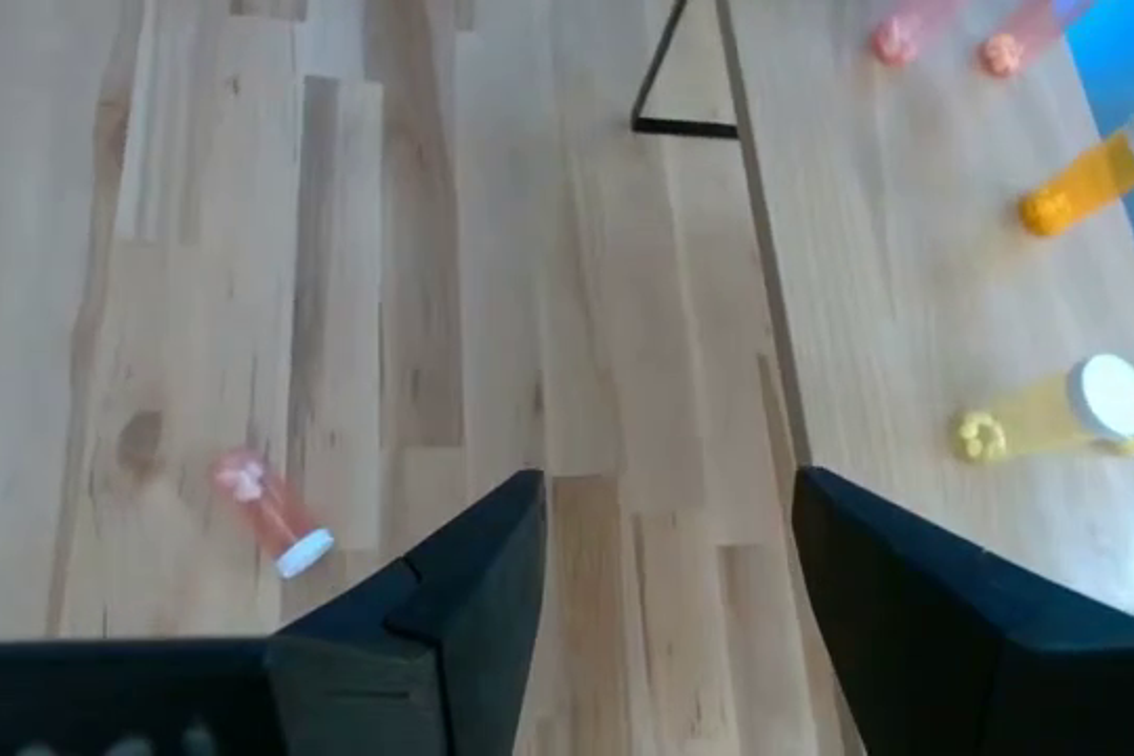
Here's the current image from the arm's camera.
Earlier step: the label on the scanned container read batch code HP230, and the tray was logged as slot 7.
**Question:** What does the pink bottle seen at 274,515 measure across? Use a full sentence.
**Answer:** The true width of the pink bottle seen at 274,515 is 24 millimetres.

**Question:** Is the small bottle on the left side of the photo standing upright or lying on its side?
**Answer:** Lying on its side

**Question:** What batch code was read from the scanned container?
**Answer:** The batch code was HP230.

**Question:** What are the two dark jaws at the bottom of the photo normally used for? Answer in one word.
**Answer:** Gripping

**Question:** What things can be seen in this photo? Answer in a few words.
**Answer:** Coloured tubes, wooden surfaces, black gripper jaws, thin black frame

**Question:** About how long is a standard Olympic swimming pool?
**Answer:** A standard Olympic swimming pool is 50 metres long.

